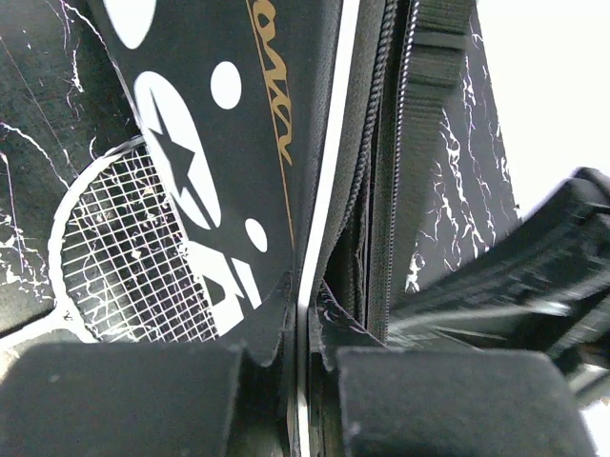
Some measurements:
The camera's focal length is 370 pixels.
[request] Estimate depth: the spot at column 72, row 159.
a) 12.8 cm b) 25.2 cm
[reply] b) 25.2 cm
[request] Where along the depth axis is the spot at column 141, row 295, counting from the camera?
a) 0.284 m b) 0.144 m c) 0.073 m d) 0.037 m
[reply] a) 0.284 m
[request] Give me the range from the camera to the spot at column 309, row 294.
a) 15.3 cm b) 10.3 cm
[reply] b) 10.3 cm
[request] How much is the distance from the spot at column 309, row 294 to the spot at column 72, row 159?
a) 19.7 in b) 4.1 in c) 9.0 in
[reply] c) 9.0 in
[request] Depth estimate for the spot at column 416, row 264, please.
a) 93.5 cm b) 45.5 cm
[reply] b) 45.5 cm
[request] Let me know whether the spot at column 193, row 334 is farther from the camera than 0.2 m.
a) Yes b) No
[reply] a) Yes
